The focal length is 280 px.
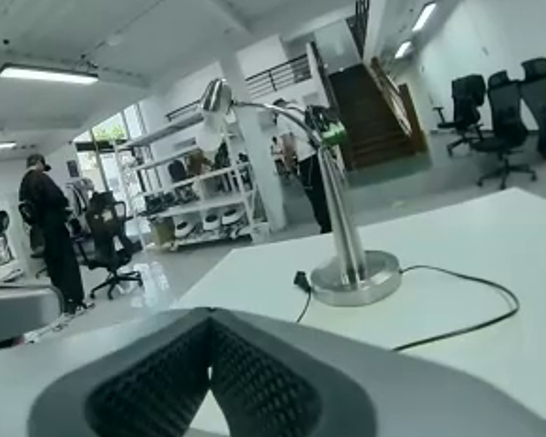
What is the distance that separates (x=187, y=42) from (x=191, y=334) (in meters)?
4.064

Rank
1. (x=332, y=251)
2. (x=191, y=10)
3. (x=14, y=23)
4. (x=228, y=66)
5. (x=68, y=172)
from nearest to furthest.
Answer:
1. (x=332, y=251)
2. (x=14, y=23)
3. (x=191, y=10)
4. (x=228, y=66)
5. (x=68, y=172)

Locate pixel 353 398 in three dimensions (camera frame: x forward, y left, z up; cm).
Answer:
(6.8, -2.1, -4.5)

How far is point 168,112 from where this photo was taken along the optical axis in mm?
4411

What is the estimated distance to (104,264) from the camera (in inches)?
109.49

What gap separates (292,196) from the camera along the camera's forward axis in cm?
405.3

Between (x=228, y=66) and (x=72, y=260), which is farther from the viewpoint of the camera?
(x=228, y=66)

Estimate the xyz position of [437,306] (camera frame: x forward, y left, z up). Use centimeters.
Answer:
(37.0, -22.1, -11.9)

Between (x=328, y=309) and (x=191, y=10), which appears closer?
(x=328, y=309)

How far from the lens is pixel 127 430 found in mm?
66

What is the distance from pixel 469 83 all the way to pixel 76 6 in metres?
4.901

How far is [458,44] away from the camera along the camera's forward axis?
349.6 centimetres

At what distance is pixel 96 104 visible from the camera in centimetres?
387.3

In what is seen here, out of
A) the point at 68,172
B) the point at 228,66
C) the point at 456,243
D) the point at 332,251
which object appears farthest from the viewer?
the point at 68,172

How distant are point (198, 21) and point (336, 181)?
133.35 inches

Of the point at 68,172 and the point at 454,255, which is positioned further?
the point at 68,172

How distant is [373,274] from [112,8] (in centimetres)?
305.5

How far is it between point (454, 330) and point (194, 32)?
3840mm

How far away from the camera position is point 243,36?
3.300m

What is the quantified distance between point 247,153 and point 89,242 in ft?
7.566

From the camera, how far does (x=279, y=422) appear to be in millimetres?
79

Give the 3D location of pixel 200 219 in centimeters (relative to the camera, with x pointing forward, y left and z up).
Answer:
(398.5, 102.6, -2.7)

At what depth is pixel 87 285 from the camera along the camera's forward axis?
310.3 centimetres
